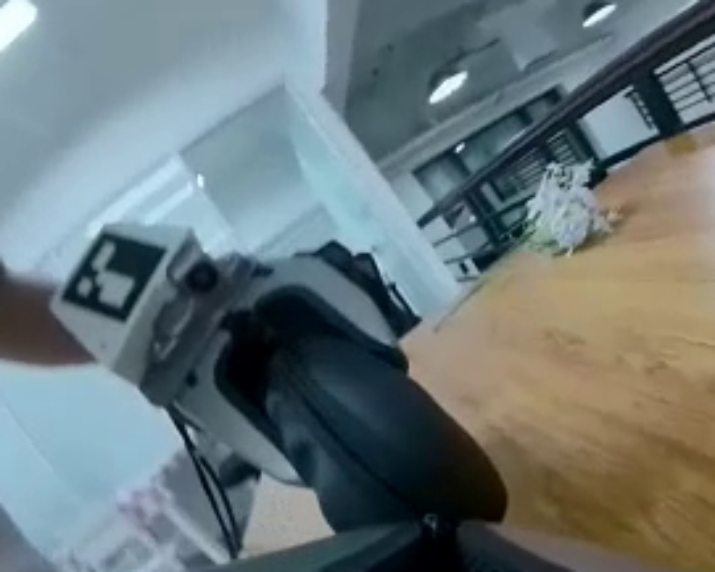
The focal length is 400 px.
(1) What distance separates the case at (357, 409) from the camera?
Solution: Roughly 0.139 meters from the viewpoint.
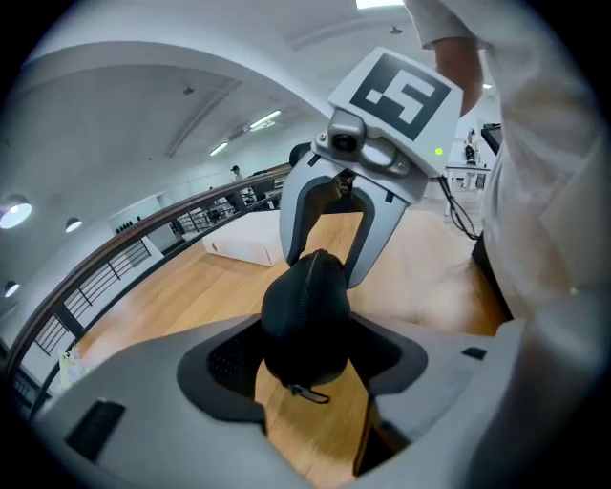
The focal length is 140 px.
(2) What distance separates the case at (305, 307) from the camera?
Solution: Roughly 0.079 meters from the viewpoint.
